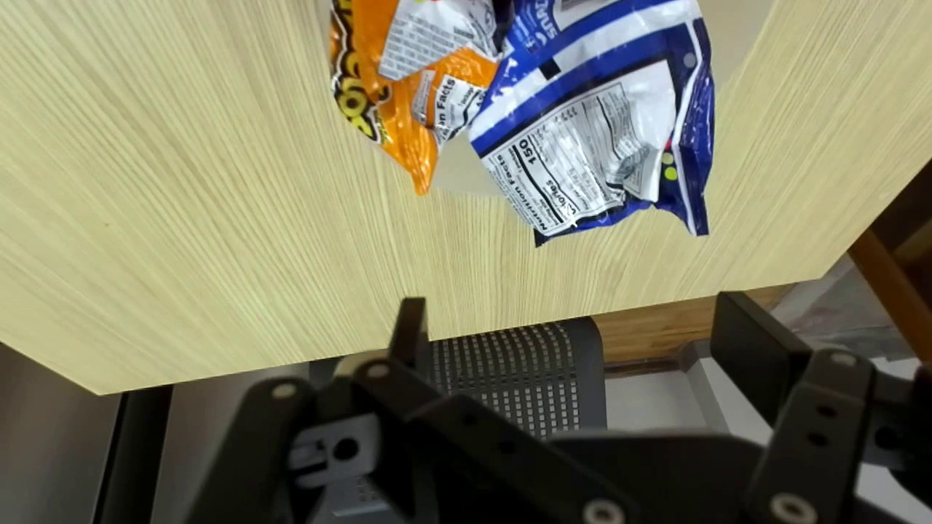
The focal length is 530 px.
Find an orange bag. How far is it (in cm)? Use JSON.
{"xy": [412, 49], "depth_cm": 19.0}
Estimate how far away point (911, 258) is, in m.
1.215
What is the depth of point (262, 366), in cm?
64.6
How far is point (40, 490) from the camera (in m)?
1.455
